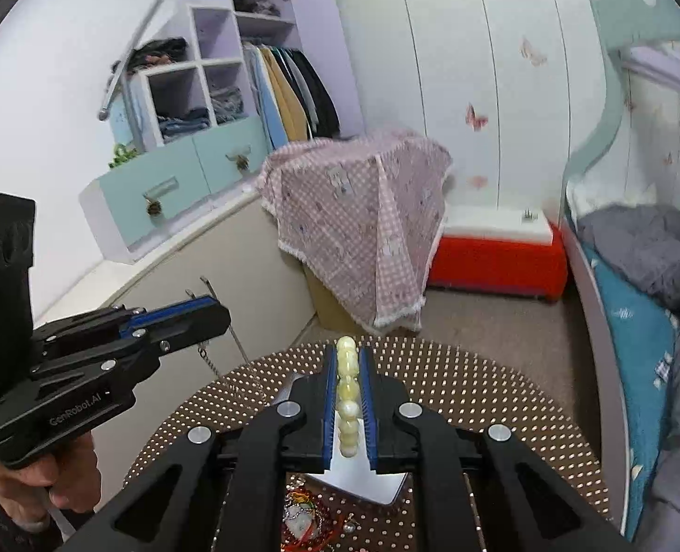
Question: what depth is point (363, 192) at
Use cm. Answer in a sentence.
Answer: By my estimate, point (363, 192) is 91.4 cm from the camera.

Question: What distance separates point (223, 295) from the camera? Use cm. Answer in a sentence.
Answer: The range from the camera to point (223, 295) is 92.8 cm.

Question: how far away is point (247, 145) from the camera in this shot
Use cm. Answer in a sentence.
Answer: The distance between the lens and point (247, 145) is 103.6 cm.

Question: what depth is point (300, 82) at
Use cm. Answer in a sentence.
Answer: The camera is separated from point (300, 82) by 115.0 cm.

